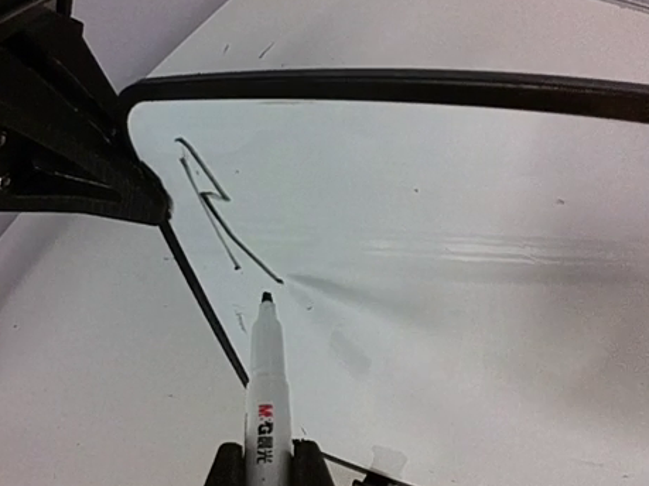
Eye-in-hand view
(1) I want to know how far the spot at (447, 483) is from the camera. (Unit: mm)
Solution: 204 mm
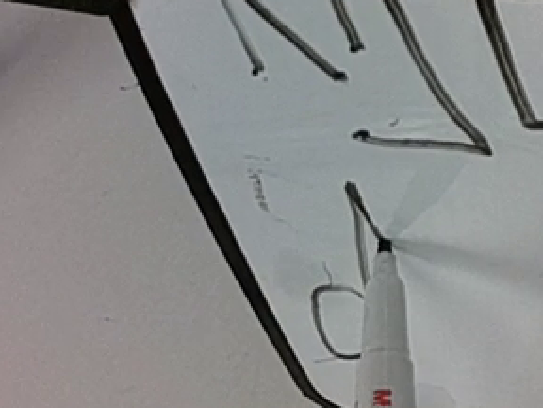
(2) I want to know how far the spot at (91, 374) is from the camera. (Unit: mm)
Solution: 297 mm
